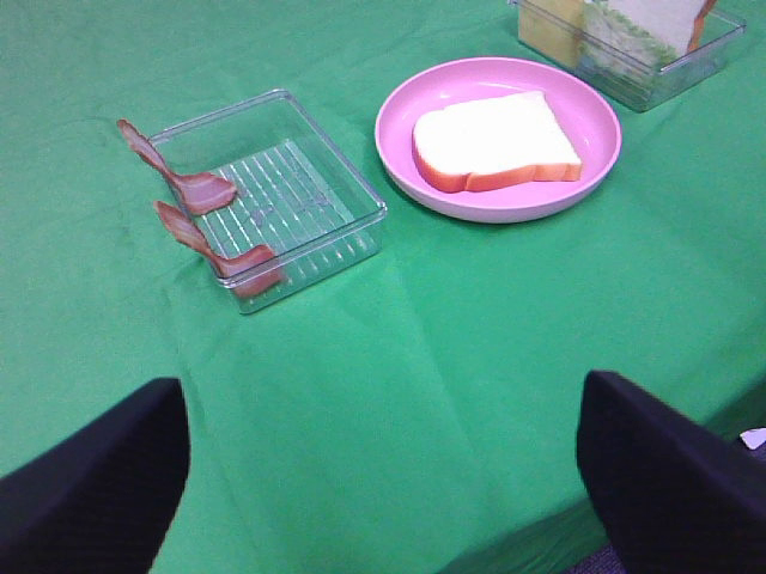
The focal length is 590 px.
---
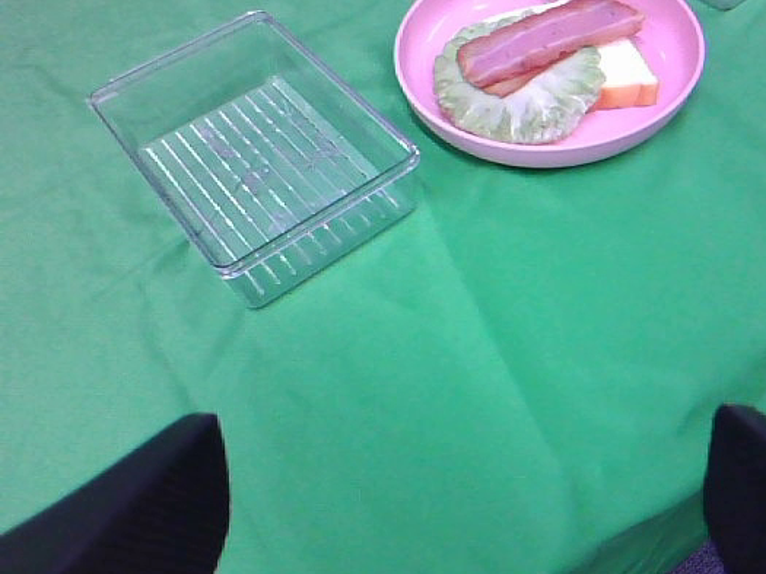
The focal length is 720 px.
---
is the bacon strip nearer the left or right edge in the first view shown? Left.
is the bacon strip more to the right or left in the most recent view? Right.
